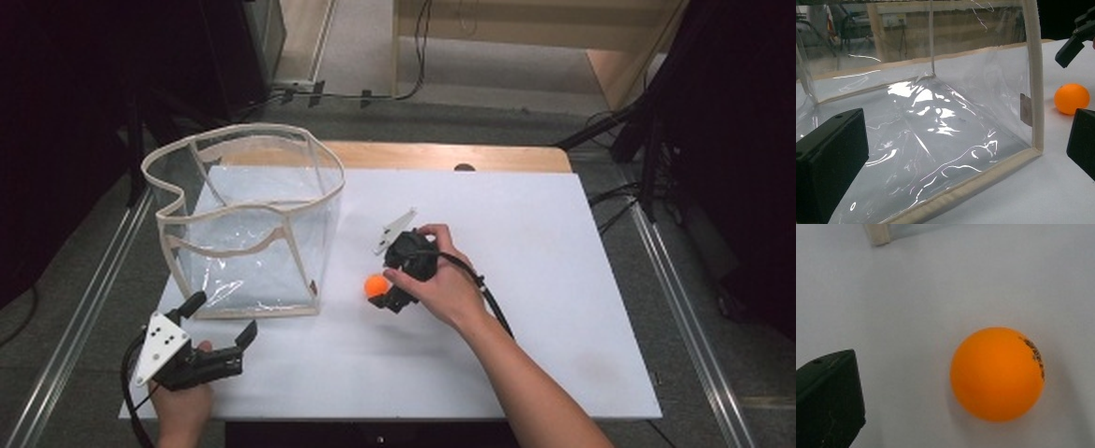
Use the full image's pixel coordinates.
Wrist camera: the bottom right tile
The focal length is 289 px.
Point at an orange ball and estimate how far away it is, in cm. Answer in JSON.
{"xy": [999, 373], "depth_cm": 10.7}
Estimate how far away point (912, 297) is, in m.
0.158
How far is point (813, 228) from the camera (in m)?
0.171
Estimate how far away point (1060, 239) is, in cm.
16.5
